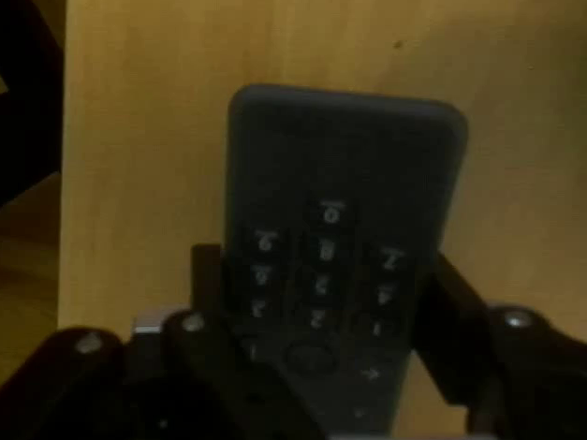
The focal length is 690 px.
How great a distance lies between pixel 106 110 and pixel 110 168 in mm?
17

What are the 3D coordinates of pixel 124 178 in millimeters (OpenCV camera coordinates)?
(-49, -12, 195)

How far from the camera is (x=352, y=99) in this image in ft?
0.45

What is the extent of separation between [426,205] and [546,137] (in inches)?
1.99

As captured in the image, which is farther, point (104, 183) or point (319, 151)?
point (104, 183)

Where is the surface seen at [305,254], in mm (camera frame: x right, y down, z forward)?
(2, 7, 153)

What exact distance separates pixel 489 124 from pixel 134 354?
0.351 ft

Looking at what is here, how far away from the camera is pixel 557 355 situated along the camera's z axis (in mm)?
122

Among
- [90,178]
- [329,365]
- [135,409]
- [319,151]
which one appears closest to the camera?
[135,409]

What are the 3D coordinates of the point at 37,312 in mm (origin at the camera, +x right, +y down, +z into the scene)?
(-444, 162, 1152)

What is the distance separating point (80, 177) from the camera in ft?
0.64

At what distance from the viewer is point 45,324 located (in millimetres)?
1160

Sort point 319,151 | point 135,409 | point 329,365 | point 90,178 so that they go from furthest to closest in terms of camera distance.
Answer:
point 90,178 → point 329,365 → point 319,151 → point 135,409

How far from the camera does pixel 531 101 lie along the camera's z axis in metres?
0.18

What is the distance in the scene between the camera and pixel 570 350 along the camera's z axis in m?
0.13

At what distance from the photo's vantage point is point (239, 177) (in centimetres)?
14.4

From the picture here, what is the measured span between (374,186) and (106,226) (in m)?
0.09

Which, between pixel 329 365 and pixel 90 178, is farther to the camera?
pixel 90 178

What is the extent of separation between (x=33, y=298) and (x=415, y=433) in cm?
104.5

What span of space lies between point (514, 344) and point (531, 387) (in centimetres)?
1.9

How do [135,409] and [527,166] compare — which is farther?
[527,166]

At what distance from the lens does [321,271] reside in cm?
15.5

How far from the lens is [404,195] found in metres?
0.14
